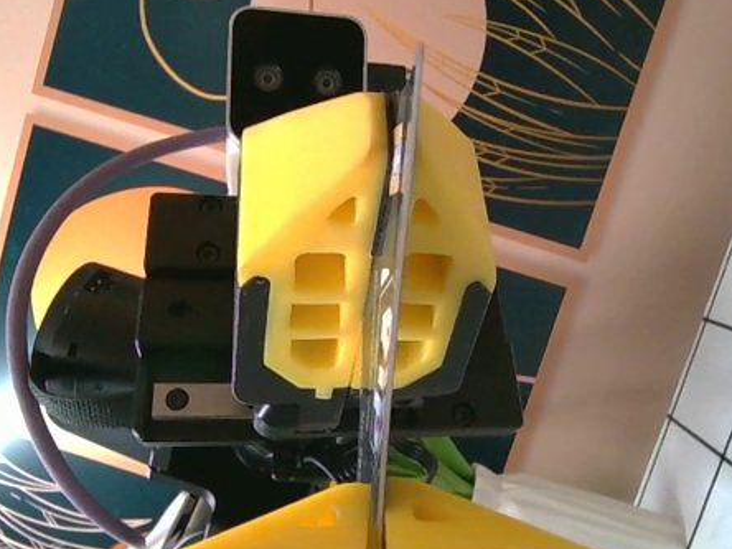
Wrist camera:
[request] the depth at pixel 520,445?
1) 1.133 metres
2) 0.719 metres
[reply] 2)
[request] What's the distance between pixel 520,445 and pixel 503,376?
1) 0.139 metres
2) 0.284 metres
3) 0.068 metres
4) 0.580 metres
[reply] 4)
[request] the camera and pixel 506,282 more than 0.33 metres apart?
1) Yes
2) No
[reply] 1)
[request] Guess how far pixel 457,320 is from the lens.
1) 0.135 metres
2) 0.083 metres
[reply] 1)
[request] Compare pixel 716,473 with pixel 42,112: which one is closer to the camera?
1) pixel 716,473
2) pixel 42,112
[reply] 1)
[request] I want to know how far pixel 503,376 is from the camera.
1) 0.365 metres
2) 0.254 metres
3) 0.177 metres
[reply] 3)
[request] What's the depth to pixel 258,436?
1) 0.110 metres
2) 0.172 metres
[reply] 2)
